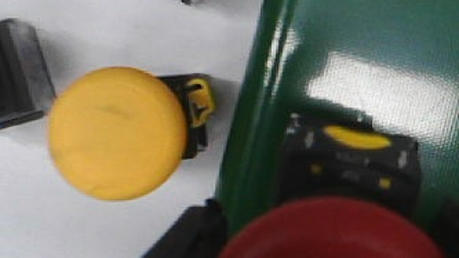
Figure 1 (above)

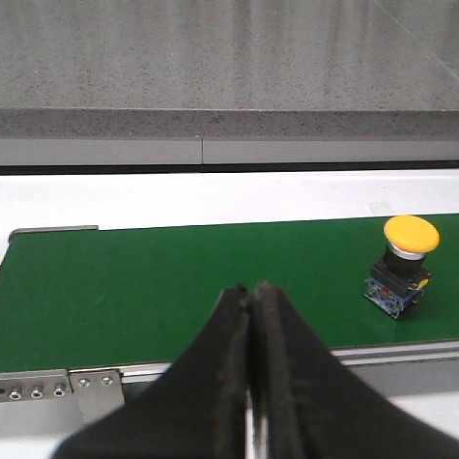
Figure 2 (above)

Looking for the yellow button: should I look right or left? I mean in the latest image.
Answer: right
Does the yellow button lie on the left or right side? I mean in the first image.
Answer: left
